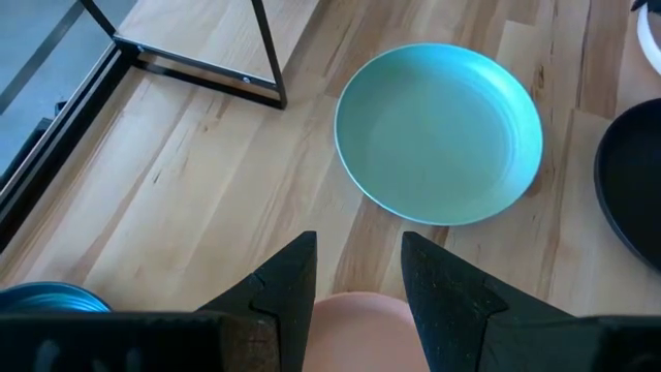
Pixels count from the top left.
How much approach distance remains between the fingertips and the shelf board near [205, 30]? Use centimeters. 29.9 centimeters
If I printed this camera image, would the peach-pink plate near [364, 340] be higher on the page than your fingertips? no
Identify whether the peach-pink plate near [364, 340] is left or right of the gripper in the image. right
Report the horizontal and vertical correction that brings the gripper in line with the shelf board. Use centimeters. left: 14.9 centimeters, up: 9.4 centimeters
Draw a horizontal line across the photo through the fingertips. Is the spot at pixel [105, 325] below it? yes
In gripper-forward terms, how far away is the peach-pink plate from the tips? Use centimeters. 13.5 centimeters
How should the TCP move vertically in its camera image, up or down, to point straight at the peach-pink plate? down
